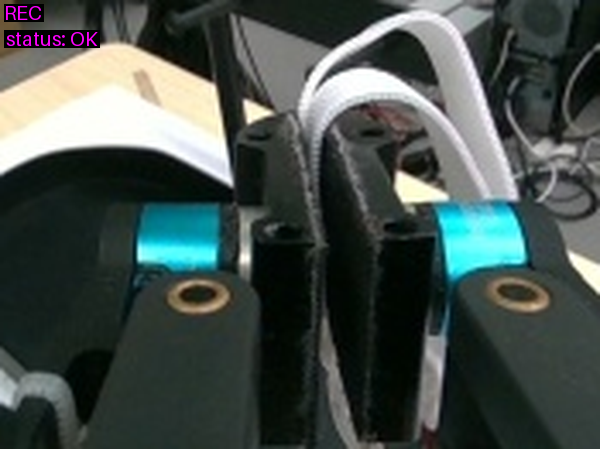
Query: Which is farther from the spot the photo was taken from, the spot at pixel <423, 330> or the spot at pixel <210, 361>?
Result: The spot at pixel <423, 330>.
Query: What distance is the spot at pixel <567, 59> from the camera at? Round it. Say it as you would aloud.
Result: One hundred fifty-one centimetres.
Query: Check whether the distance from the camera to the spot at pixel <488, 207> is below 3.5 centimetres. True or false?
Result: False.
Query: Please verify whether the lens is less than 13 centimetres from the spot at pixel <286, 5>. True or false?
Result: False.
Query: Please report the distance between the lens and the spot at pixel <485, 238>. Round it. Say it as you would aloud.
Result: Eight centimetres.
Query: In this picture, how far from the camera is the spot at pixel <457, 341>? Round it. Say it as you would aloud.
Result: Seven centimetres.
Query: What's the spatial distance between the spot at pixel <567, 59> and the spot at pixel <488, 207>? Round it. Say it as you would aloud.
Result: One hundred fifty-five centimetres.
